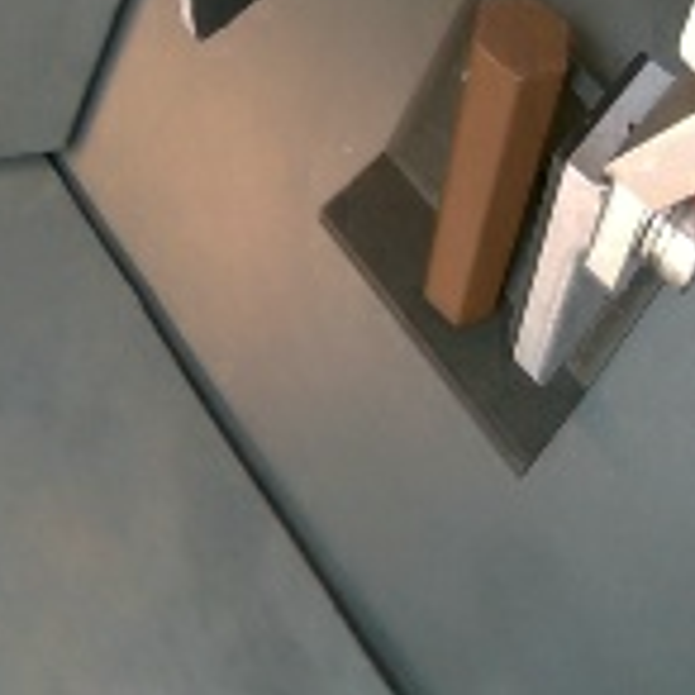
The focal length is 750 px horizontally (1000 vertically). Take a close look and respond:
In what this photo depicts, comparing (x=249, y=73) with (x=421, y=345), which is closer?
(x=421, y=345)

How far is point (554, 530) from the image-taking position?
0.328 metres

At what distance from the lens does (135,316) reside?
1.384 ft

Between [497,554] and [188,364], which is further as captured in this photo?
[188,364]

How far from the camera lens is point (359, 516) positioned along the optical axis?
0.377 metres

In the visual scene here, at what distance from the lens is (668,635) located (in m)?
0.309

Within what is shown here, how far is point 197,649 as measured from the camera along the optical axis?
0.369m

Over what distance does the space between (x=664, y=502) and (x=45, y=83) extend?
1.199ft

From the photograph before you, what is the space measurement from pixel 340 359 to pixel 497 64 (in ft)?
0.553

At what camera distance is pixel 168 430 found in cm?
40.2

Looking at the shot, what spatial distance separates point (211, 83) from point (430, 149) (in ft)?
0.435

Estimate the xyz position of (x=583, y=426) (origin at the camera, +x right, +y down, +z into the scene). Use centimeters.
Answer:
(9.9, 2.4, 31.6)

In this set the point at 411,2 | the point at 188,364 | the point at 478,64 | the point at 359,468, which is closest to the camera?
the point at 478,64

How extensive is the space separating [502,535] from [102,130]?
0.285 metres

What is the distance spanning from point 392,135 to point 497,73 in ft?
0.364

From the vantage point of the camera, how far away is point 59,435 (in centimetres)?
39.9

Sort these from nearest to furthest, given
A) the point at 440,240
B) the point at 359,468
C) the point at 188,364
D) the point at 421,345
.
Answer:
the point at 440,240 < the point at 421,345 < the point at 359,468 < the point at 188,364

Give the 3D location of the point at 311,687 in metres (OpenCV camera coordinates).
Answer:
(-0.017, 0.123, 0.366)

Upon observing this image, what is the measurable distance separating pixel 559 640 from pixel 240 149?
235 millimetres

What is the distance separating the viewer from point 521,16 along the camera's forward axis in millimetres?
235

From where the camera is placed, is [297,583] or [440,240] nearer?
[440,240]

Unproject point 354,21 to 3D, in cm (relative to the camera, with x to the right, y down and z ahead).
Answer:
(0.3, -11.6, 34.4)

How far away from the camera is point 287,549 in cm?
38.5
